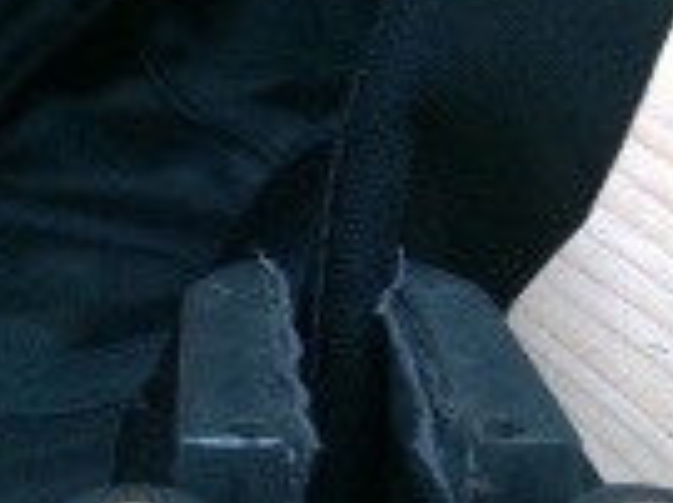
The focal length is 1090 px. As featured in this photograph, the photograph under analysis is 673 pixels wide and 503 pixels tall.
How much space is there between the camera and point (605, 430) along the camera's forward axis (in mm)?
198

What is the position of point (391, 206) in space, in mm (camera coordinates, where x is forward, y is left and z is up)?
(114, -5, 5)

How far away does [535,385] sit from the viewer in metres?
0.09

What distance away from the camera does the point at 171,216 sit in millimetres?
214

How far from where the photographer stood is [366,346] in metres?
0.10

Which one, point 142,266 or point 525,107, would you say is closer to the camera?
point 525,107

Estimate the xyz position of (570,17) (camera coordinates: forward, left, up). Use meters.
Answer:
(0.141, -0.029, 0.030)

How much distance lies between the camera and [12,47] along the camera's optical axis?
0.21 metres

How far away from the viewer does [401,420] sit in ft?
0.30

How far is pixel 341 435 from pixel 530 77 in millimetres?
61

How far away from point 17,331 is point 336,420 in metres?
0.12

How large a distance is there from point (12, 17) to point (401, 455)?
15.3 cm

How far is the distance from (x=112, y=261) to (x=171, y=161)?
2.6 cm

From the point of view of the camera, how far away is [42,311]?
20.1 cm

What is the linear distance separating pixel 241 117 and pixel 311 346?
0.13 meters

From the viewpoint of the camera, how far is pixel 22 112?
8.80 inches

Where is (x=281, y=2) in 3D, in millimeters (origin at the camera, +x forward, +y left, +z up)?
(220, 12, 50)

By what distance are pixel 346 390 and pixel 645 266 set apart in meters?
0.14

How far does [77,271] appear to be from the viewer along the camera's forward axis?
0.21m
